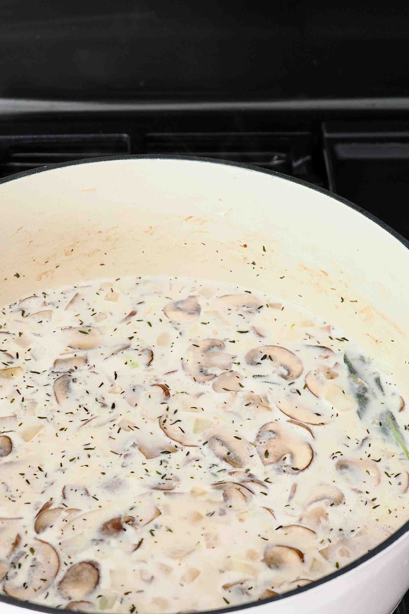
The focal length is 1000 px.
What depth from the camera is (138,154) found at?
865 millimetres

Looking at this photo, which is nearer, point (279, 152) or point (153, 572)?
point (153, 572)

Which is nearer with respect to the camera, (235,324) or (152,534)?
(152,534)

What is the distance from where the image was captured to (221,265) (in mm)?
903

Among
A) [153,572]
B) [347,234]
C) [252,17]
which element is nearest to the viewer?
[153,572]

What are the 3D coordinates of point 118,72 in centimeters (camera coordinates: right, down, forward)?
(-9, -25, 109)

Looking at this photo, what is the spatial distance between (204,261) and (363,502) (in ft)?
0.93

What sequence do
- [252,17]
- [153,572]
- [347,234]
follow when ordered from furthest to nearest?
[252,17], [347,234], [153,572]

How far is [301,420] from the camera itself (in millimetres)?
784

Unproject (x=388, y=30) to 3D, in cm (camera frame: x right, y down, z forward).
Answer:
(19, -29, 108)

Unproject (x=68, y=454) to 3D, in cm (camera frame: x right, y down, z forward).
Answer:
(-10, 11, 74)

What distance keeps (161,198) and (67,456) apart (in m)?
0.24

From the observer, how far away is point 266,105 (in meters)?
1.13

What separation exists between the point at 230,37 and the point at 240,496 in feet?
1.83

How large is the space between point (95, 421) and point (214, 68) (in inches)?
19.2

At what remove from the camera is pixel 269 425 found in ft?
2.54

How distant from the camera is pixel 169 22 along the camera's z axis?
106 cm

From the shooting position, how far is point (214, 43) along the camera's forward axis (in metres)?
1.08

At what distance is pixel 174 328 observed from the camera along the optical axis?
2.83 ft

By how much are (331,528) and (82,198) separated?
1.11 ft

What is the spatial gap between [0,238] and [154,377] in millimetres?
171

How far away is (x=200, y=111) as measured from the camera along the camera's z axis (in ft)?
3.69

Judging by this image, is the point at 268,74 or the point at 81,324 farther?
the point at 268,74
